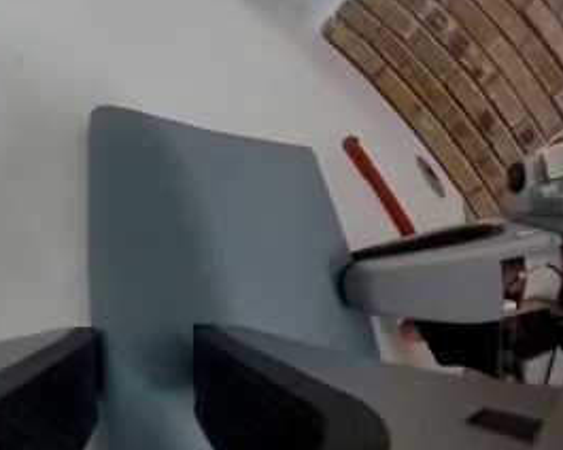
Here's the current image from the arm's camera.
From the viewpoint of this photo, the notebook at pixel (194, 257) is 0.140 m away.
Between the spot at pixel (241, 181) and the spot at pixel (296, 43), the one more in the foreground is the spot at pixel (241, 181).
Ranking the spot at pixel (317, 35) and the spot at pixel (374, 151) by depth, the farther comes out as the spot at pixel (317, 35).
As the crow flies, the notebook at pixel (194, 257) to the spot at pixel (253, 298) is 0.035 m.
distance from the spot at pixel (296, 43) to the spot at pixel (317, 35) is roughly 0.124 m
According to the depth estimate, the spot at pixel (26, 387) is 0.057 m from the camera.
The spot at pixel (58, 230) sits 0.107 m from the camera.
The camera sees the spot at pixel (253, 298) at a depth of 0.154 m.
